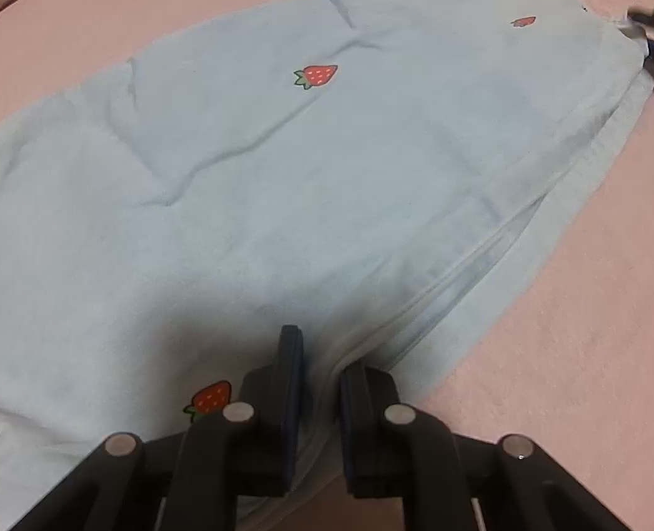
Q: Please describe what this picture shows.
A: A black gripper is positioned at a fold of a light blue fabric item decorated with strawberries, which lies on a pink surface.
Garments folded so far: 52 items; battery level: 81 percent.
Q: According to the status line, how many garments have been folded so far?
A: 52 items
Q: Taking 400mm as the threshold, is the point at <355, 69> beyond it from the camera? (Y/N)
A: N
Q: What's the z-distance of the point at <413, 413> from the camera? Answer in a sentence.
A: The z-distance from the camera to the point at <413, 413> is 78mm.
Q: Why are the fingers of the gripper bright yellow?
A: The gripper's fingers are black, not bright yellow.
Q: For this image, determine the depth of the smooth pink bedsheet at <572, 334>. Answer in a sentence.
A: In camera coordinates, the smooth pink bedsheet at <572, 334> has a depth of 120mm.
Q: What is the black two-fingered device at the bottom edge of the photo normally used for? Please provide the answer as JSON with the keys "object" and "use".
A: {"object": "black two-fingered gripper", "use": "grasping and holding objects"}
